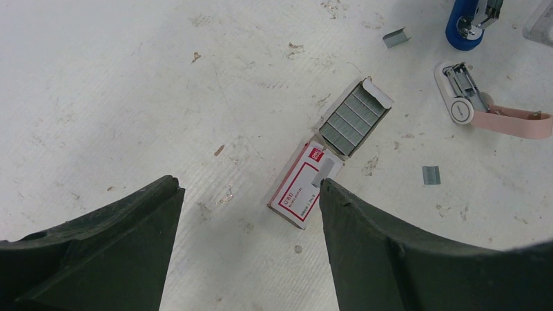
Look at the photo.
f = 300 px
Operator: Which way must you shift to be aligned with the red-and-white box at (295,198): left or right? Tell me briefly.
Robot: To reach the red-and-white box at (295,198), the hand has to go right.
Operator: how far ahead of the gripper tips is the red-and-white box at (295,198) along its axis
Tell me briefly.
Robot: The gripper's remaining advance to be level with the red-and-white box at (295,198) is 0.04m.
Operator: What is the current distance between the fingertips and the grey staple strip at (431,179)? Tell me briefly.
Robot: Distance from the claw tips to the grey staple strip at (431,179) is estimated at 0.22m.
